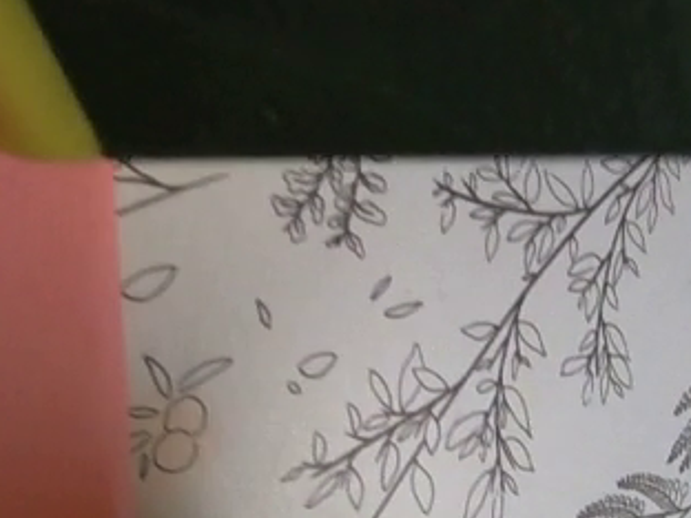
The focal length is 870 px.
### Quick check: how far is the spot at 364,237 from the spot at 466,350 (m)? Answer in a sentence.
The direct distance between the spot at 364,237 and the spot at 466,350 works out to 0.022 metres.

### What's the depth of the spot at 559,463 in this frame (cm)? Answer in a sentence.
In camera coordinates, the spot at 559,463 has a depth of 12.7 centimetres.

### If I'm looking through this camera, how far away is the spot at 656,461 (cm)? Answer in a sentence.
The spot at 656,461 lies at roughly 14.0 centimetres from the camera.

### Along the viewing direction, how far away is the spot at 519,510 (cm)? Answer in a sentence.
Seen from the camera, the spot at 519,510 lies at a depth of 12.3 centimetres.

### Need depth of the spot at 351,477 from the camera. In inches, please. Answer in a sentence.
The spot at 351,477 is at a depth of 4.2 inches.

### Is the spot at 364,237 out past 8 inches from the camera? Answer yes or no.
no

